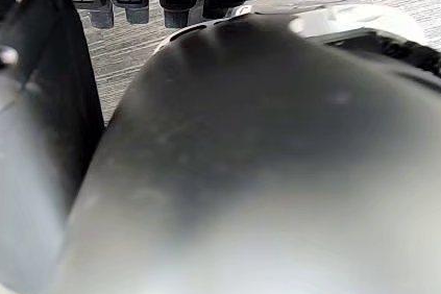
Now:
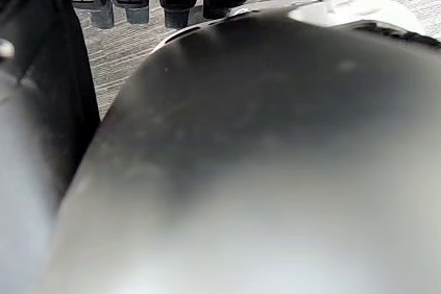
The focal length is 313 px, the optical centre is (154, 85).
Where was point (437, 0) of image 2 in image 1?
[438, 3]
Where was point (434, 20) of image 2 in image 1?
[433, 23]
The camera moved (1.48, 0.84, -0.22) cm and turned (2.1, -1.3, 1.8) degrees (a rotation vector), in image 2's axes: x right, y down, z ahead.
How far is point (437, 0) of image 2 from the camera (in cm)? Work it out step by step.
In image 1: (438, 3)
Lens distortion: small
With the camera's turn undone = (438, 3) rotated by (-2.1, 1.3, -1.8) degrees = (446, 5)
Shift in x = 446 − 437 = 9 px, too small to triangulate
Depth by eye ≈ 57.6 cm
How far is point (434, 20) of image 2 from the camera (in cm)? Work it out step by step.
In image 1: (433, 23)
Lens distortion: small
With the camera's turn undone = (433, 23) rotated by (-2.1, 1.3, -1.8) degrees = (442, 25)
Shift in x = 442 − 434 = 8 px, too small to triangulate
Depth by eye ≈ 58.7 cm
